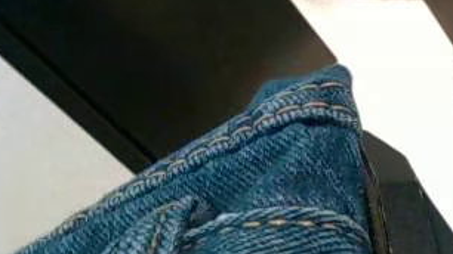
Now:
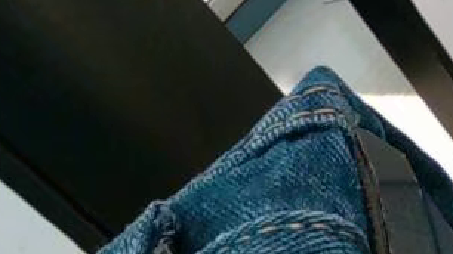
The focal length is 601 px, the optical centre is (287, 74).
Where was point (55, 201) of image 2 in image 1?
[49, 75]
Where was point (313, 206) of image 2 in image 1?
on the gripper
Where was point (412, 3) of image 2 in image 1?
out of view
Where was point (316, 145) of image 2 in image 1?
on the gripper
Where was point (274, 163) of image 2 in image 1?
on the gripper
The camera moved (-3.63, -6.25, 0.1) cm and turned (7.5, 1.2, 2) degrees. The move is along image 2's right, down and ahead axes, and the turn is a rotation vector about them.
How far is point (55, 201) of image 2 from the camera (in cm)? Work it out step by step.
Match in image 1: (49, 75)
Lens distortion: small
Corrected for the turn = (49, 75) rotated by (-7.5, -1.2, -2) degrees = (33, 163)
Parallax in y = 163 − 201 = -38 px
Pixels from centre = 163 − 74 = 89 px
Depth = (focal length × move down − pixels from centre × move ahead) ÷ parallax = (601 × (-6.25) − 89 × 0.1) ÷ (-38) = (-3756.25 − 8.9) ÷ (-38) = -3765.15 ÷ (-38) = 99.1 cm
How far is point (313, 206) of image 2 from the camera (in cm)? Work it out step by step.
Match in image 1: it moves with the camera, so can't triangulate
Depth ≈ 8.0 cm
